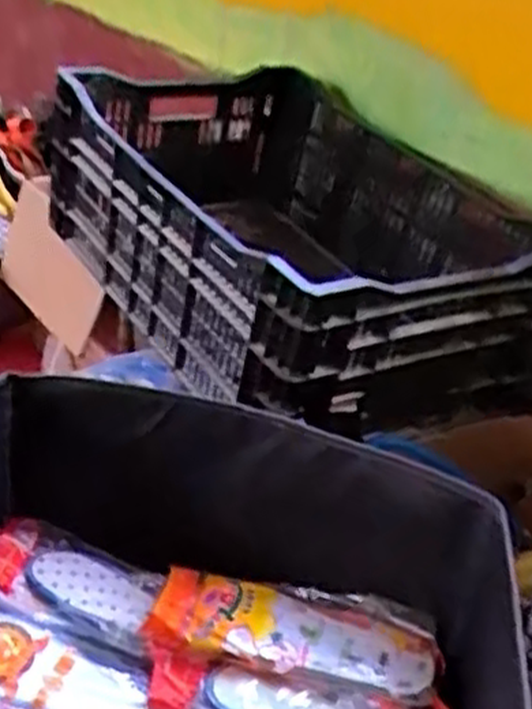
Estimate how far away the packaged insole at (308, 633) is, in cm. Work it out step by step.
Endpoints: (154, 600), (437, 667)
Physical span ≈ 22.6 cm
Span in pixels = √((437 − 154)² + (667 − 600)²) = 291 px
Focal length ≈ 890 px
Depth = focal length × physical span / span in pixels = 890 × 22.6 / 291 = 69.1 cm
